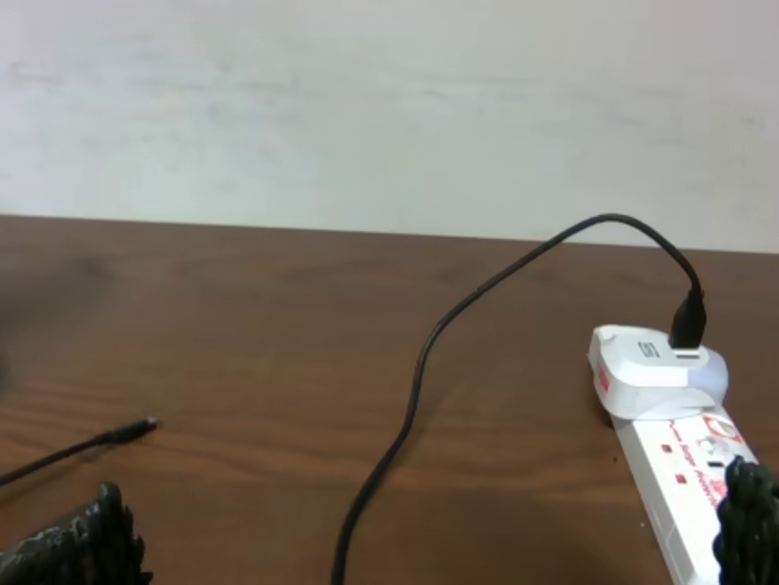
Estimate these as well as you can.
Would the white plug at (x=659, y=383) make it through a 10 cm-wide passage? yes
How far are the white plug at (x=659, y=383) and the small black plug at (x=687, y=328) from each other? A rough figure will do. 4 cm
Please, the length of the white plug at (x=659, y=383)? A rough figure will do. 7 cm
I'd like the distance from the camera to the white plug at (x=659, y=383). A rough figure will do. 32 cm
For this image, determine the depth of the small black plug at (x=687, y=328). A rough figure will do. 34 cm
